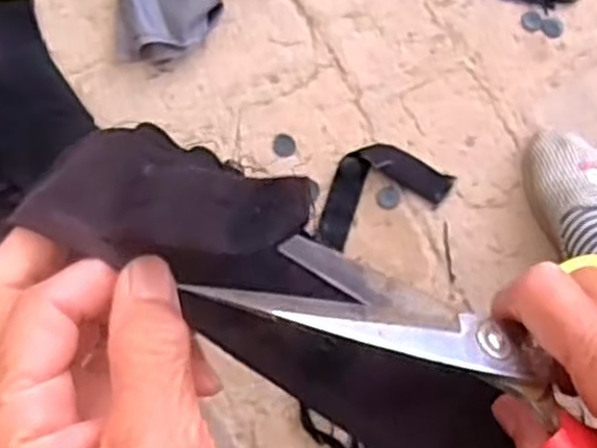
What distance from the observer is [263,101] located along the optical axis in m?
0.79

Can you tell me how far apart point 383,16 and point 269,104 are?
0.15m

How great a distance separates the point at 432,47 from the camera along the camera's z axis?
793mm

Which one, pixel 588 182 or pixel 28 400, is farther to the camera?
pixel 588 182

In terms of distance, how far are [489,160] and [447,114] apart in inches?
2.40

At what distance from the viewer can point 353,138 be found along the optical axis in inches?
30.70

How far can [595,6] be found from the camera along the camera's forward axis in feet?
2.61

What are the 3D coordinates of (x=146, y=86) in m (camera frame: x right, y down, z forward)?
(-0.144, -0.132, 0.796)

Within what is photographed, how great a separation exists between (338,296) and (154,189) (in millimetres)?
63

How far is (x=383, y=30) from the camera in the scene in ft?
2.62

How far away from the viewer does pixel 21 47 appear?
0.80 meters

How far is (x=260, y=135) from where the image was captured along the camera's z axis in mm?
786

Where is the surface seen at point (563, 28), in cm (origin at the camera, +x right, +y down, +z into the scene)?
(26.6, -19.7, 79.5)

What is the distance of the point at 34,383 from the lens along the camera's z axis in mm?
227

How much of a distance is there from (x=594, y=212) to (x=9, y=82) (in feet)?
1.76

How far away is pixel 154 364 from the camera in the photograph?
0.749ft

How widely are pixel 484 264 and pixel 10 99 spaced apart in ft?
1.50

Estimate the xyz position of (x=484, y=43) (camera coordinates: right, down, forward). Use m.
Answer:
(0.185, -0.179, 0.790)

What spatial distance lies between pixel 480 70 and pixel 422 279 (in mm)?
214
